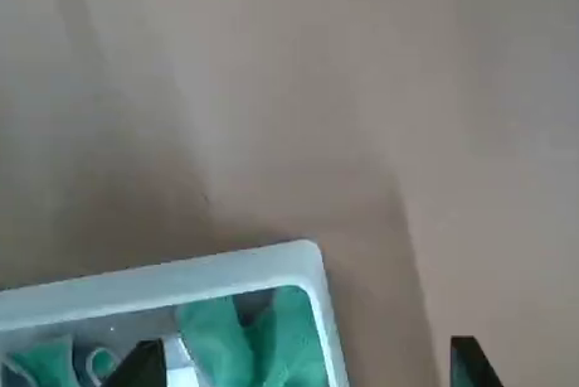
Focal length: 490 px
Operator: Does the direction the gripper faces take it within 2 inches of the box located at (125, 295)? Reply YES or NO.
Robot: NO
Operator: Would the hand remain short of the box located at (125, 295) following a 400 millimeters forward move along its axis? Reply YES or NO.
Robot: NO
